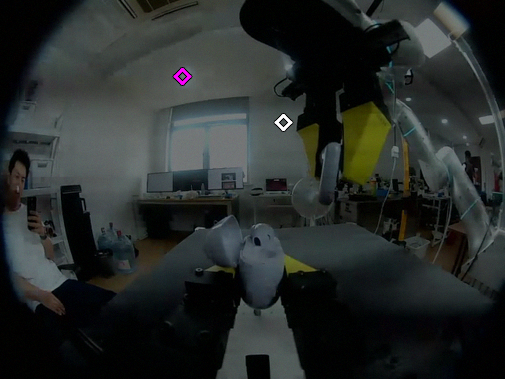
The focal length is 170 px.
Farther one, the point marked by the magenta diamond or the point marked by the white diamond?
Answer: the point marked by the white diamond
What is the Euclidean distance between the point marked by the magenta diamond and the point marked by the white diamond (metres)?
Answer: around 1.92 meters
